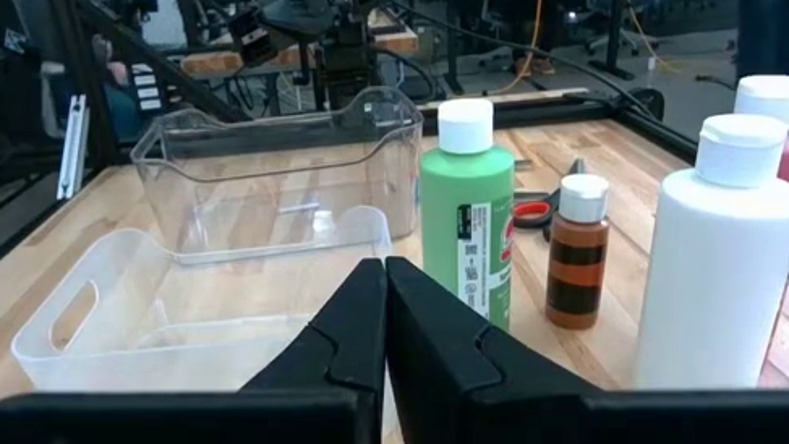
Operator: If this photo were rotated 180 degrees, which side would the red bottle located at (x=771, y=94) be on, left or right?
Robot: Left
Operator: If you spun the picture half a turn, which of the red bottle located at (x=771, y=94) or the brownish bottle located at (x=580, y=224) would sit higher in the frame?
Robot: The brownish bottle
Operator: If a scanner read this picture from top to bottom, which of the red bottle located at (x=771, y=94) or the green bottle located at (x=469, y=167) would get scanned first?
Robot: The red bottle
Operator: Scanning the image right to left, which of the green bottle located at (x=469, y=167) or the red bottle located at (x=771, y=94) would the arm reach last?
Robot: The green bottle
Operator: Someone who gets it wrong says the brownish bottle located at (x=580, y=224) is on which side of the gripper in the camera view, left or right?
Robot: Left
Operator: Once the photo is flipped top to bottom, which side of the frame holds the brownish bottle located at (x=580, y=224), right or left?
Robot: Right
